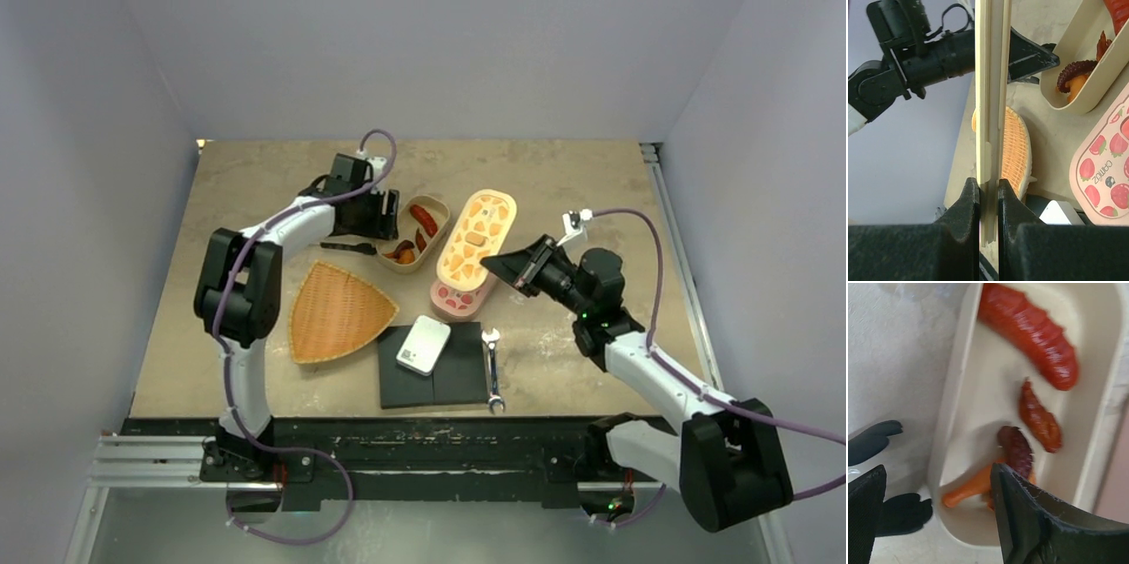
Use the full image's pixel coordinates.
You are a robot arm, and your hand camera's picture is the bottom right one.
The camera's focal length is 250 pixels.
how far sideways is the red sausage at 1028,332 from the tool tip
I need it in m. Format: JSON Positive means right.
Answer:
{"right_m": 0.054}
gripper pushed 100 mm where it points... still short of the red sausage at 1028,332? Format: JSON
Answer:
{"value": false}
